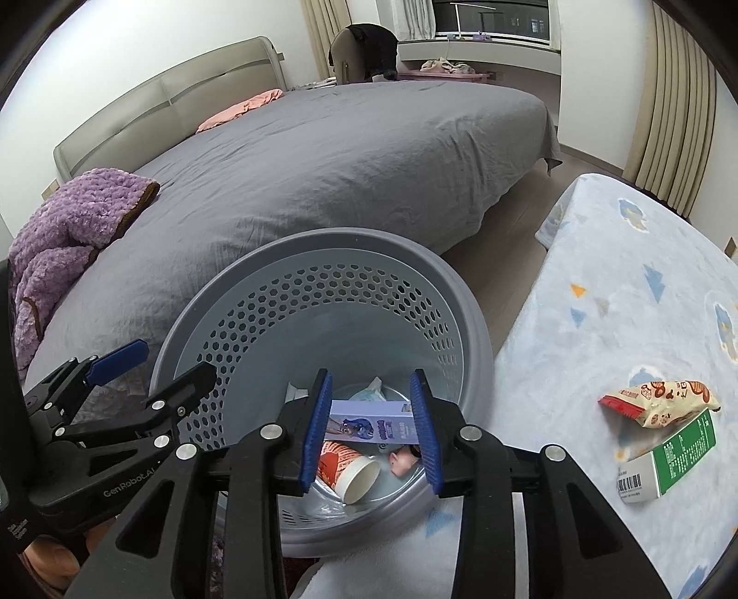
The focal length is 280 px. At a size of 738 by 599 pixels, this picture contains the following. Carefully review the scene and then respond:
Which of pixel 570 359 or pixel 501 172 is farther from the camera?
pixel 501 172

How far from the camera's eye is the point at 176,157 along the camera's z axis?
0.920 metres

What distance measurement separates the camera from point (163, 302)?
0.264 metres

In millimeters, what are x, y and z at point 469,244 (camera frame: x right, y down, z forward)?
(339, -241, 915)

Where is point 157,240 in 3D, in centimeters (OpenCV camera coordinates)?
(-31.3, -10.9, 31.9)

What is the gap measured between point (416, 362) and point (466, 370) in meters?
0.164

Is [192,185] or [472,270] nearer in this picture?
[192,185]

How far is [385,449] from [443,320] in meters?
0.228

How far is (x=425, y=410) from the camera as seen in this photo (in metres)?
0.093

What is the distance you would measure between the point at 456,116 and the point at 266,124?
2.017 ft

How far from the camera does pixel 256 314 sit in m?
0.294

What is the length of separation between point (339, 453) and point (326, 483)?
0.150ft

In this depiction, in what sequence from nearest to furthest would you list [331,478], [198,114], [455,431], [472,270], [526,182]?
1. [455,431]
2. [331,478]
3. [472,270]
4. [526,182]
5. [198,114]

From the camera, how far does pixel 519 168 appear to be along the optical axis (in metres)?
0.724

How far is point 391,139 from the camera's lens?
412mm

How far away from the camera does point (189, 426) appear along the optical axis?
0.643 ft

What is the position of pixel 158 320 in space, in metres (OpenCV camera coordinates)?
(-0.245, 0.007, 0.261)

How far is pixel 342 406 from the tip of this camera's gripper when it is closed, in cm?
22.0

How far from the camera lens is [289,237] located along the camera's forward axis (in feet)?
0.865

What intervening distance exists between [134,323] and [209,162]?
0.514 m

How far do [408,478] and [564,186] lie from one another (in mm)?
1512

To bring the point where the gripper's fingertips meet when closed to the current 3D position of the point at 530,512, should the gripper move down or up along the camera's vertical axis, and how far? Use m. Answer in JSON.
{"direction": "down", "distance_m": 0.021}

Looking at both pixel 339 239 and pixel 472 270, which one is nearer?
pixel 339 239

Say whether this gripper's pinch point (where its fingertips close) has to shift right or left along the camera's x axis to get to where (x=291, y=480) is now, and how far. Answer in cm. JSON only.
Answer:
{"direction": "left", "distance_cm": 2.2}

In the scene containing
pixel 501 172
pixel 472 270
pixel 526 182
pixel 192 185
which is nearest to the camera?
pixel 192 185

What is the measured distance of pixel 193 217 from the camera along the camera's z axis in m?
0.330

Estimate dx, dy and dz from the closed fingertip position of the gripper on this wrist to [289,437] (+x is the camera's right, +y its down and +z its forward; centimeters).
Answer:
(-2.6, 0.1, -5.0)
